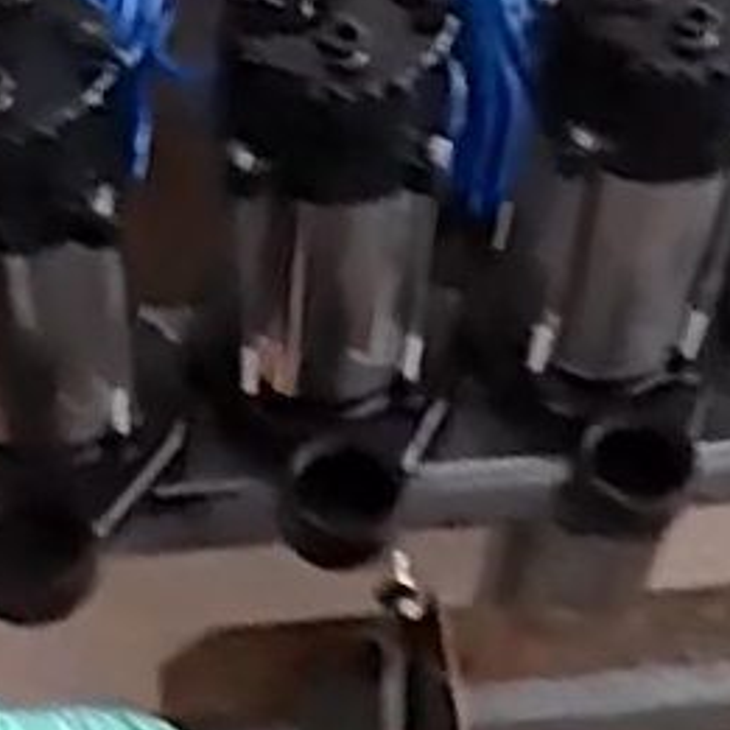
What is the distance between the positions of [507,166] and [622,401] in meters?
0.122

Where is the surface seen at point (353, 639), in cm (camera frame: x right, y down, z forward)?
(-0.5, 11.9, 75.0)

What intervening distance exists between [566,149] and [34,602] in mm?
295

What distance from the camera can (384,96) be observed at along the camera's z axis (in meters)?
0.634

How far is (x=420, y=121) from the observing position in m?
0.662

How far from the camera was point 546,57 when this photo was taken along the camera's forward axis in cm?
68.7

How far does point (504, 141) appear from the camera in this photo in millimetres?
815

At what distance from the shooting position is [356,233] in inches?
30.97

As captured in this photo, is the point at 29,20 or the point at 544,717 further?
the point at 544,717

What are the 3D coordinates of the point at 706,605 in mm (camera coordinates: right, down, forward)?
(155, 110, 786)

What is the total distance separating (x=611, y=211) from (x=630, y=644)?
202 millimetres

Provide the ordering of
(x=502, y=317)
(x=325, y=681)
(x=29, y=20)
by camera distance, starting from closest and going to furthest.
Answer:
(x=29, y=20)
(x=325, y=681)
(x=502, y=317)

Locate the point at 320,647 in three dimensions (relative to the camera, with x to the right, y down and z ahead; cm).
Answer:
(-2.0, 12.4, 75.6)

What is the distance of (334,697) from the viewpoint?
0.743m

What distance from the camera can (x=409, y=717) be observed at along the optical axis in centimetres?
70.5

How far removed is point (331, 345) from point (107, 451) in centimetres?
12.1

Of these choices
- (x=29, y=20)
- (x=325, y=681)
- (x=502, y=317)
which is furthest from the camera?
(x=502, y=317)

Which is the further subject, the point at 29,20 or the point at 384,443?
the point at 384,443

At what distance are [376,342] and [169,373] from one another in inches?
3.85

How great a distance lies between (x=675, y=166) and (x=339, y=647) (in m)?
0.249

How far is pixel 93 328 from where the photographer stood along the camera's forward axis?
74.7cm

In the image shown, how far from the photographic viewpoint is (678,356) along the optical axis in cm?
82.1

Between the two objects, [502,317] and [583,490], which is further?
[502,317]
